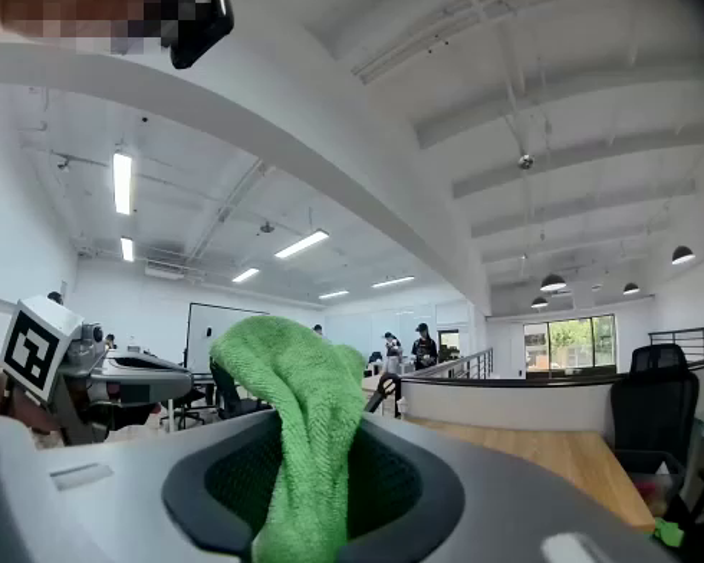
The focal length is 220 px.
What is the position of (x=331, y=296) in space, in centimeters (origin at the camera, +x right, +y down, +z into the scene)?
(-69.7, 50.2, 726.2)

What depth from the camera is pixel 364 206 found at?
1.449 metres

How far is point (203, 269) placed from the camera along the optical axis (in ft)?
16.401

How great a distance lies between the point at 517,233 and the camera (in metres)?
4.516

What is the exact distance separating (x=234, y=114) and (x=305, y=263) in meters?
5.705

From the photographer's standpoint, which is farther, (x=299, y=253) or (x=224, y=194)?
(x=299, y=253)

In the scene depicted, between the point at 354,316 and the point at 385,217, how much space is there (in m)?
5.847

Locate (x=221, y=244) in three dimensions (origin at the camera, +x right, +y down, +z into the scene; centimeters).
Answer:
(-312.5, -96.5, 470.6)

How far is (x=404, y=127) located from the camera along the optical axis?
2.414 metres

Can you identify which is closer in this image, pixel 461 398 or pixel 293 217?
pixel 461 398

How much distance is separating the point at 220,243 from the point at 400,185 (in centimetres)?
453.7

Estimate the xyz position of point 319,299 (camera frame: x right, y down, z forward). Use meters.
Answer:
(-1.124, 0.620, 7.482)

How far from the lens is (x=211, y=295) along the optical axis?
533.2cm

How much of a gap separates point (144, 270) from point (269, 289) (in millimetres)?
3570

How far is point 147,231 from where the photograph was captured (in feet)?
11.042

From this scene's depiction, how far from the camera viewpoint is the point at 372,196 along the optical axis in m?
1.352

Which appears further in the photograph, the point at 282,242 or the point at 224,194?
the point at 282,242

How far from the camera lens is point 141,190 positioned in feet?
7.729

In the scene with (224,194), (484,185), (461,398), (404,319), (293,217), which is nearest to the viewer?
(461,398)

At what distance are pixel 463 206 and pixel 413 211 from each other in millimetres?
2791

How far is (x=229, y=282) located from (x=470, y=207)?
20.291 feet

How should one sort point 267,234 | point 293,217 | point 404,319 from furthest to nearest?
point 404,319, point 267,234, point 293,217

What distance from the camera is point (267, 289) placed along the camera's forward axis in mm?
6281
